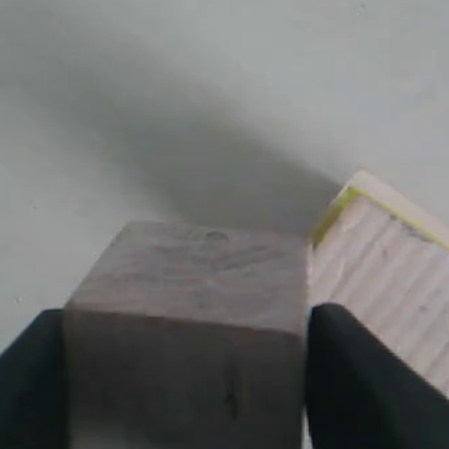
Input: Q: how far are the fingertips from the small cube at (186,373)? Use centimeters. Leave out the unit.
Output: 2.0
